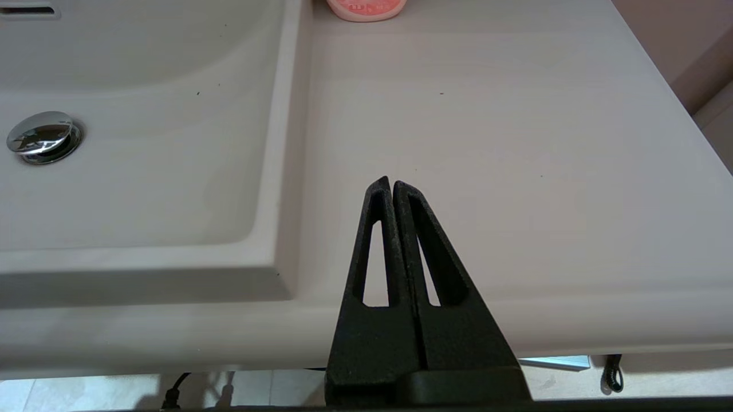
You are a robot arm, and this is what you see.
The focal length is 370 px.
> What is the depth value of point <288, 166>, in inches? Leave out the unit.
10.4
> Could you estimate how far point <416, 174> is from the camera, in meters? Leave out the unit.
0.306
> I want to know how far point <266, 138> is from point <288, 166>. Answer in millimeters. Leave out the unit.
27
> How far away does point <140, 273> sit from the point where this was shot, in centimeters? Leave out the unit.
20.9
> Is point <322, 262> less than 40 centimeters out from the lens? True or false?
true
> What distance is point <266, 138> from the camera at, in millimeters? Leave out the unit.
266
